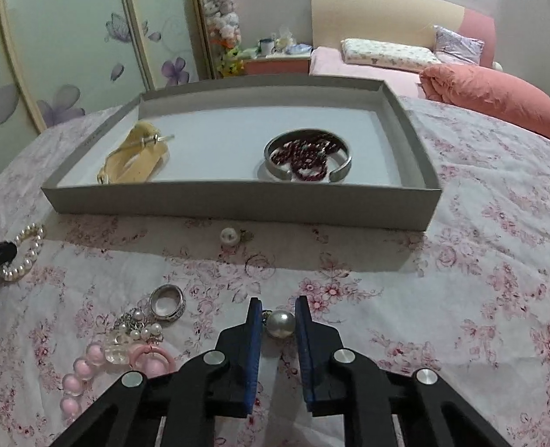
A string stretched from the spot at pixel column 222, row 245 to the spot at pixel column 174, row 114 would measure 9 inches.
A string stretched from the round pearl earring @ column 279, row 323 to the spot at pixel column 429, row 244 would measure 4 inches.
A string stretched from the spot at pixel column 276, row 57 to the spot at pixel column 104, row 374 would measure 76 inches.
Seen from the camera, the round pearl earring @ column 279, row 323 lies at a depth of 5 inches.
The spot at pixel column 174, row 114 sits 12 inches from the camera.
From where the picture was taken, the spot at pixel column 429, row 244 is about 6 inches away.
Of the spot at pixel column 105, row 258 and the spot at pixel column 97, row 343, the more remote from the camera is the spot at pixel column 105, row 258.
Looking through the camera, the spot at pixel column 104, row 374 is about 4 inches away.
